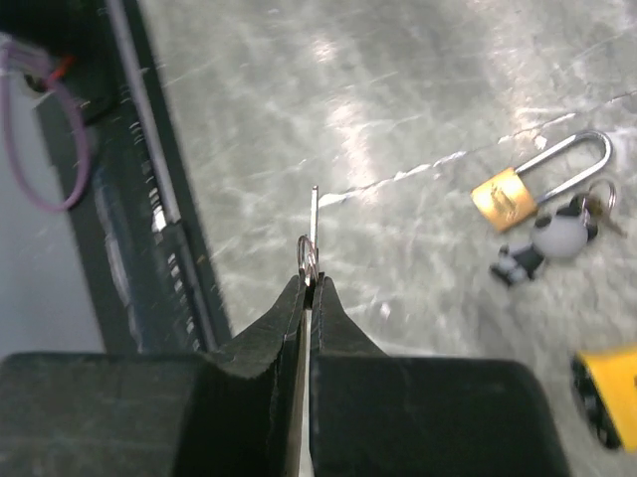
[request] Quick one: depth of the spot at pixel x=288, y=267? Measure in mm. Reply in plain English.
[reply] Close to 301 mm.
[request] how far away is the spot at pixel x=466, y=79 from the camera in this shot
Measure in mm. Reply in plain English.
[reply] Roughly 241 mm.
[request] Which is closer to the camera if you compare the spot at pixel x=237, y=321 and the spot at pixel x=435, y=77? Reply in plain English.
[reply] The spot at pixel x=435, y=77, it seems.
